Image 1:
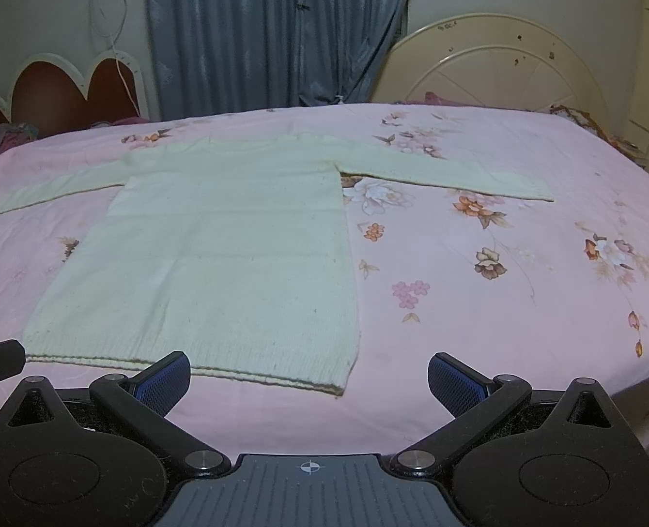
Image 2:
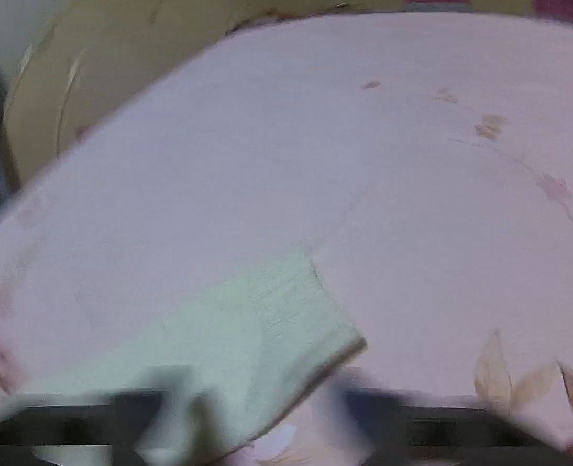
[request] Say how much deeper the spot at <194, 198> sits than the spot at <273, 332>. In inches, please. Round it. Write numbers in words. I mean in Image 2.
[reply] Five inches.
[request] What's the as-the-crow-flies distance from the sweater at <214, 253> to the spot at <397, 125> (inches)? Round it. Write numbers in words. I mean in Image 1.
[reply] Twenty-three inches.
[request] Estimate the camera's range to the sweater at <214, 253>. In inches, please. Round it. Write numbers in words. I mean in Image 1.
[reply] Sixteen inches.
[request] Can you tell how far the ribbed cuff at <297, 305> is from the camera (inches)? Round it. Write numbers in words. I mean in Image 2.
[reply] Nine inches.
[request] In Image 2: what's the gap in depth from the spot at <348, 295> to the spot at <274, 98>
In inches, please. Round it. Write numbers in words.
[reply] Nine inches.
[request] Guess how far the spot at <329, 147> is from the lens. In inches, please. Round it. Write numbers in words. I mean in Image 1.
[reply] Twenty-six inches.
